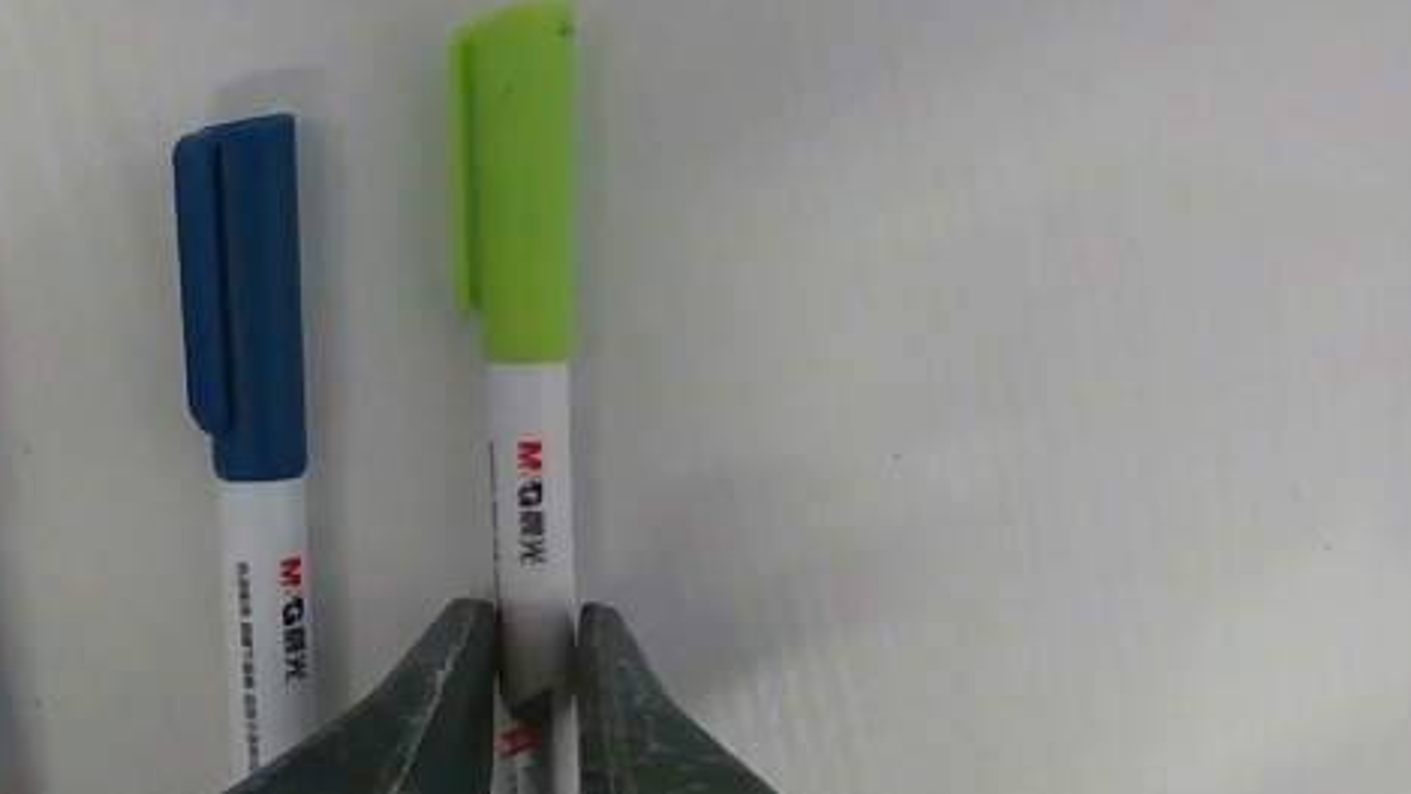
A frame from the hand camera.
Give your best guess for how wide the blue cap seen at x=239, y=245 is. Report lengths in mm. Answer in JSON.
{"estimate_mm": 13}
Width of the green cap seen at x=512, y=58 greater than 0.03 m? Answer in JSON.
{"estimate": false}
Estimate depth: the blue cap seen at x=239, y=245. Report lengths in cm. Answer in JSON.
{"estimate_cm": 13.0}
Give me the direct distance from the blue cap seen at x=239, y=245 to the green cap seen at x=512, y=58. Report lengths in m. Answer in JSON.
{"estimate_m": 0.037}
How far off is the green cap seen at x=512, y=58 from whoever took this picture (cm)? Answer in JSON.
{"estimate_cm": 13.1}
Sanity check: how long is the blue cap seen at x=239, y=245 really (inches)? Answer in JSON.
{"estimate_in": 1.5}
